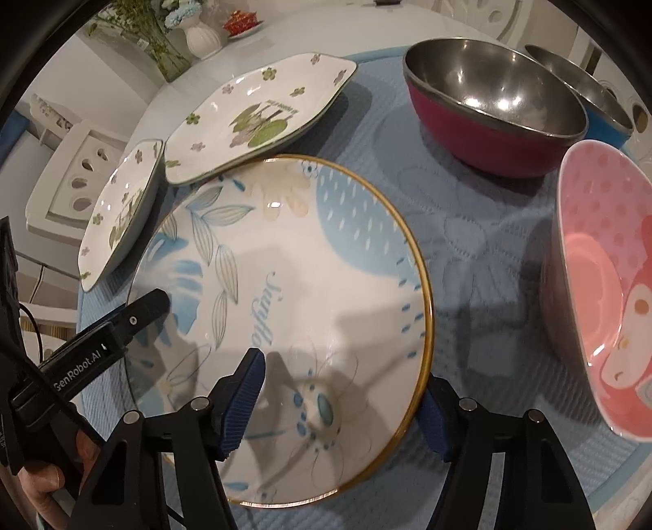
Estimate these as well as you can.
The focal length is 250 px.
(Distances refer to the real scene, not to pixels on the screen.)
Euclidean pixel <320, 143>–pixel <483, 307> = 156 millimetres.
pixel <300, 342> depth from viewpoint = 126 millimetres.
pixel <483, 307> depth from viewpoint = 112 millimetres.
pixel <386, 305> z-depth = 110 millimetres.
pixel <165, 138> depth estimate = 276 millimetres.
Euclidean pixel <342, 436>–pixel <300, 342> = 52 millimetres.
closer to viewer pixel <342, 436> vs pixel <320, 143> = Pixel <342, 436>.
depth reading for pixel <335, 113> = 171 millimetres.
